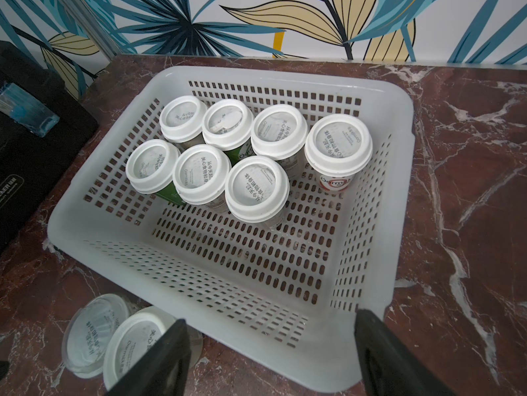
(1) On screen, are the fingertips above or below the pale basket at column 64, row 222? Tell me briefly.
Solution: The fingertips appear below the pale basket at column 64, row 222 in the 2D image.
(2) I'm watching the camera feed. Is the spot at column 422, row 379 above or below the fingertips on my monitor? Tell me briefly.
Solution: The spot at column 422, row 379 appears below the fingertips in the picture.
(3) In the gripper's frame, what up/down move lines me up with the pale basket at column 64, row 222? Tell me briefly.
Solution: It's 5.0 cm down in the gripper's frame.
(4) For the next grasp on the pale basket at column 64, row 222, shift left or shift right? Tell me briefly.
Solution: From what I can see, left.
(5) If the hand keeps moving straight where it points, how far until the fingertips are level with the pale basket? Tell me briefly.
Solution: 14.5 cm from the fingertips.
